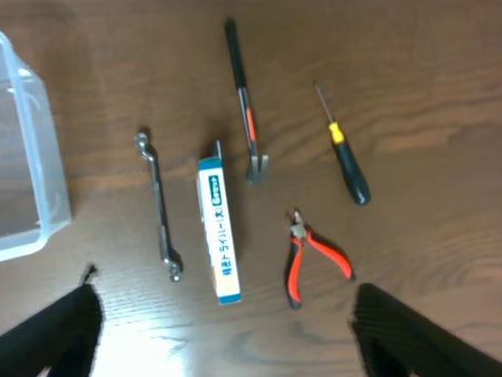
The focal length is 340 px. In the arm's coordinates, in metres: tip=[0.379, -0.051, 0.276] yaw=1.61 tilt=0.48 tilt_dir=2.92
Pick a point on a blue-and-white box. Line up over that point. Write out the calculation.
Blue-and-white box: pixel (218, 226)
Going straight down, the gripper lands at: (192, 227)
Offset right in the image ≈ 0.021 m
Offset up in the image ≈ 0.006 m
Image right, in the arm's axes = (cos(yaw), sin(yaw)) = (cos(1.61), sin(1.61)) = (-0.039, 0.999)
Image up, in the arm's axes = (-sin(yaw), cos(yaw)) = (-0.999, -0.039)
Move = offset right × image right + offset up × image up = 0.021 × (-0.039, 0.999) + 0.006 × (-0.999, -0.039) = (-0.007, 0.021) m
New position = tip + move = (0.379, -0.051) + (-0.007, 0.021) = (0.372, -0.030) m
Length of the move = √((-0.007)² + 0.021²) = 0.022 m
Lined up already (within 0.02 m)? 0.022 ≥ 0.02, so no
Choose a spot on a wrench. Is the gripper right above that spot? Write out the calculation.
Wrench: pixel (158, 204)
Going straight down, the gripper lands at: (192, 227)
Offset right in the image ≈ -0.037 m
Offset up in the image ≈ 0.024 m
Image right, in the arm's axes = (cos(yaw), sin(yaw)) = (cos(1.61), sin(1.61)) = (-0.039, 0.999)
Image up, in the arm's axes = (-sin(yaw), cos(yaw)) = (-0.999, -0.039)
Move = offset right × image right + offset up × image up = -0.037 × (-0.039, 0.999) + 0.024 × (-0.999, -0.039) = (-0.023, -0.038) m
New position = tip + move = (0.379, -0.051) + (-0.023, -0.038) = (0.356, -0.089) m
Length of the move = √((-0.023)² + (-0.038)²) = 0.044 m
Lined up (within 0.02 m)? 0.044 ≥ 0.02, so no
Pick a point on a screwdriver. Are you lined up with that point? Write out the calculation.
Screwdriver: pixel (343, 157)
Going straight down, the gripper lands at: (192, 227)
Offset right in the image ≈ 0.170 m
Offset up in the image ≈ 0.079 m
Image right, in the arm's axes = (cos(yaw), sin(yaw)) = (cos(1.61), sin(1.61)) = (-0.039, 0.999)
Image up, in the arm's axes = (-sin(yaw), cos(yaw)) = (-0.999, -0.039)
Move = offset right × image right + offset up × image up = 0.170 × (-0.039, 0.999) + 0.079 × (-0.999, -0.039) = (-0.086, 0.167) m
New position = tip + move = (0.379, -0.051) + (-0.086, 0.167) = (0.293, 0.116) m
Length of the move = √((-0.086)² + 0.167²) = 0.188 m
Lined up (within 0.02 m)? 0.188 ≥ 0.02, so no
